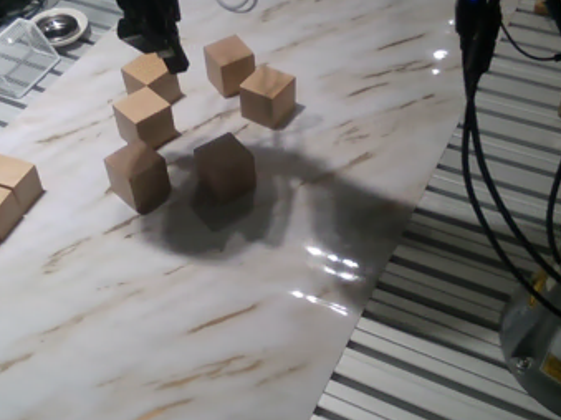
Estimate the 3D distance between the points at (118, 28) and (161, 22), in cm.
5.4
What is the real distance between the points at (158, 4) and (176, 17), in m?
0.052
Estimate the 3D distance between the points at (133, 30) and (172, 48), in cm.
7.6
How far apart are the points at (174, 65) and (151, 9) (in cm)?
7.0
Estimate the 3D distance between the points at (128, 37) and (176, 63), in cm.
8.0
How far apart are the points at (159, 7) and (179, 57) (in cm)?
6.3
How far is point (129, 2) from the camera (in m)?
0.754
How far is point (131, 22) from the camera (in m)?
0.752
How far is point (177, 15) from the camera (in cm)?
83.2
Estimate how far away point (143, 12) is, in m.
0.768
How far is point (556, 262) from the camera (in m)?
0.719
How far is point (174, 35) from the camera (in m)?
0.831
